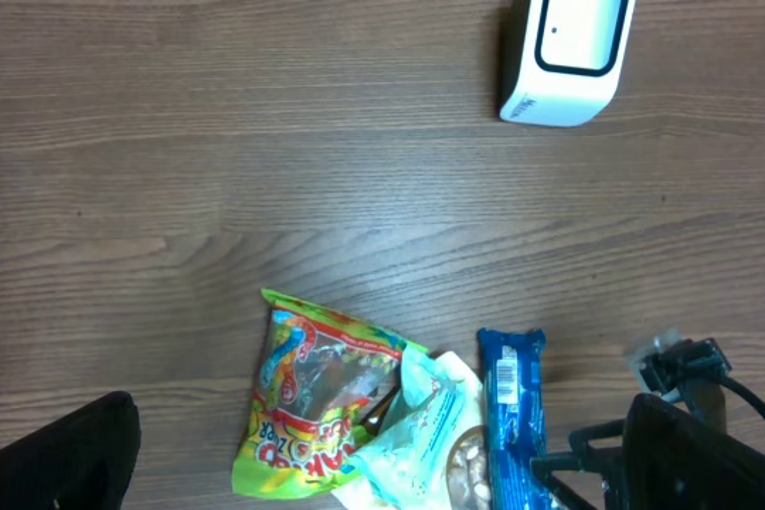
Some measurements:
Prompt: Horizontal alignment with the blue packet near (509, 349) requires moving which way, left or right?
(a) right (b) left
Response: a

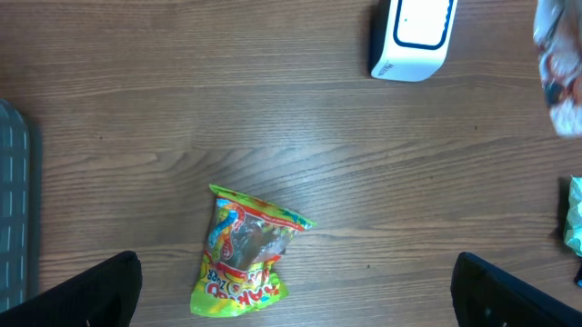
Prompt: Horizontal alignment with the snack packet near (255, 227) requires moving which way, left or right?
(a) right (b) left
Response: b

